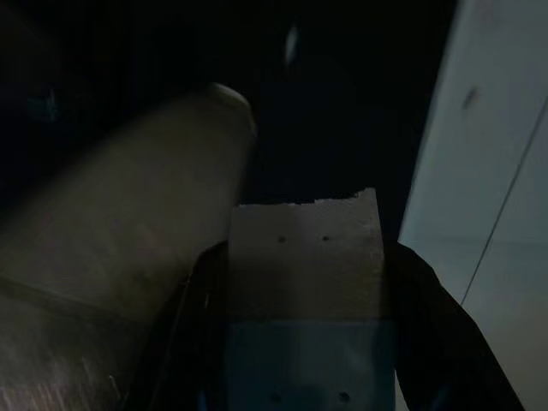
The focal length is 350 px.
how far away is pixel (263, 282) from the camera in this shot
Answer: Maybe 3.6 in.
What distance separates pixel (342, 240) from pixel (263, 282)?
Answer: Roughly 0.9 in in a straight line.
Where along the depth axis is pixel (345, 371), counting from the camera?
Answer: Depth: 3.3 in.
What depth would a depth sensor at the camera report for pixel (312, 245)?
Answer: 3.7 in or so.
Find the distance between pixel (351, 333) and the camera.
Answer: 3.3 in from the camera.
